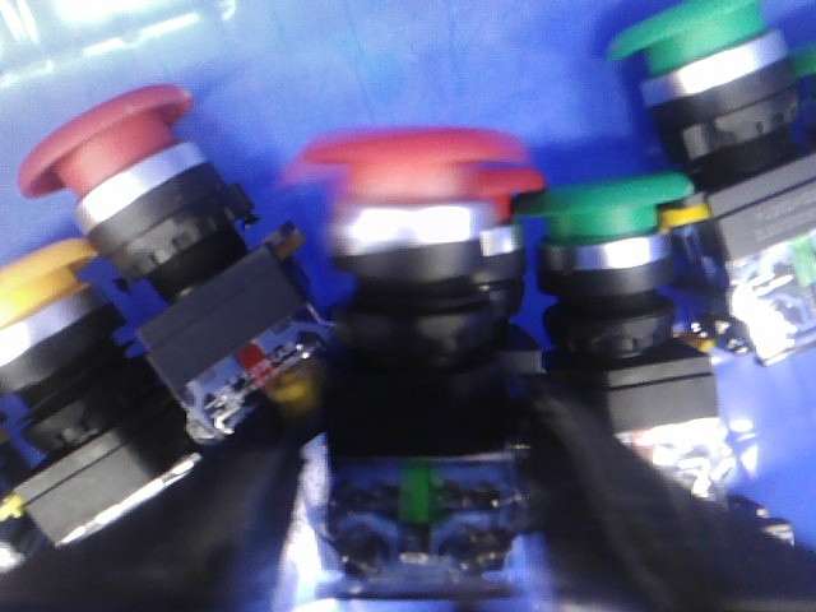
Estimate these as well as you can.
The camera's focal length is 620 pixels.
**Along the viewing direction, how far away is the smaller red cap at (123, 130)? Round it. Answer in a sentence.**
From the viewpoint of this photo, the smaller red cap at (123, 130) is 12 cm away.

